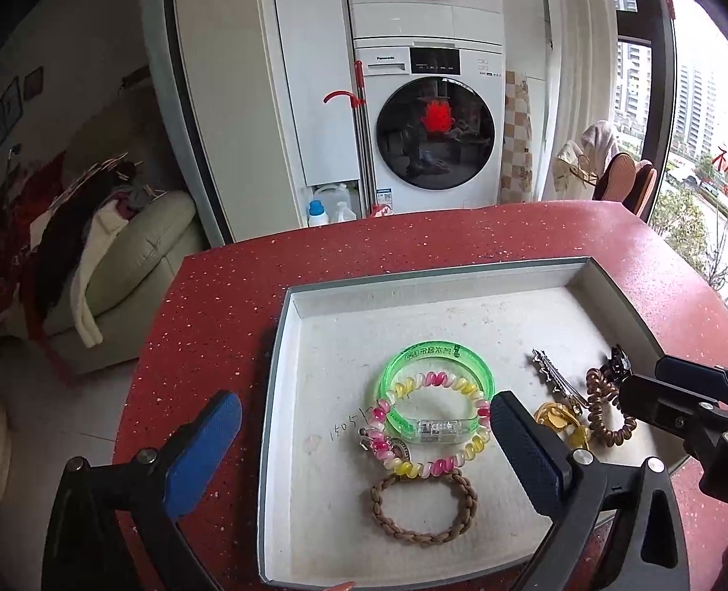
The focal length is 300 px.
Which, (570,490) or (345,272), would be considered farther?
(345,272)

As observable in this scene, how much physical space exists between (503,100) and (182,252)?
133.9cm

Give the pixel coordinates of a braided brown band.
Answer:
[422,532]

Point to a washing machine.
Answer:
(434, 134)

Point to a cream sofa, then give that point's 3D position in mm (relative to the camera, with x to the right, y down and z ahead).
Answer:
[134, 246], at (-610, -137, 617)

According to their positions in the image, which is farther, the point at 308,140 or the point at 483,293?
the point at 308,140

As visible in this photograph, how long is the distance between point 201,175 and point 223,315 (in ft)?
2.626

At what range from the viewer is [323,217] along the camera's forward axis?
1.161m

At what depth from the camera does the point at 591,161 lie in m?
0.732

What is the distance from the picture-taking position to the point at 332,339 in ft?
0.778

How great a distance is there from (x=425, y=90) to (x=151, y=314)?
1220mm

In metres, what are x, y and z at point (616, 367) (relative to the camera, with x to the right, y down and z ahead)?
(0.193, 0.053, 0.163)

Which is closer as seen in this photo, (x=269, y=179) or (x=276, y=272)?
(x=276, y=272)

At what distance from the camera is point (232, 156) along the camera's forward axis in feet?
2.625

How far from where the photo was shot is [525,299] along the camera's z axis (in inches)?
9.72

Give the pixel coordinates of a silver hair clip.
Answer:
(556,378)

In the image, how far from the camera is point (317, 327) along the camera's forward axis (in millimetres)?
249

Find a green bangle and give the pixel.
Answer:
(438, 353)

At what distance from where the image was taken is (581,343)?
0.203 metres

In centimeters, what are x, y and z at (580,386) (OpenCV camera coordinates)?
(16.3, 6.7, 17.4)

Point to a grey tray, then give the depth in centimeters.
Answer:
(284, 362), 19.9 centimeters

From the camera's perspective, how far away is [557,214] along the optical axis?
36.9 centimetres

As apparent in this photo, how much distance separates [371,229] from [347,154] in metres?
0.919
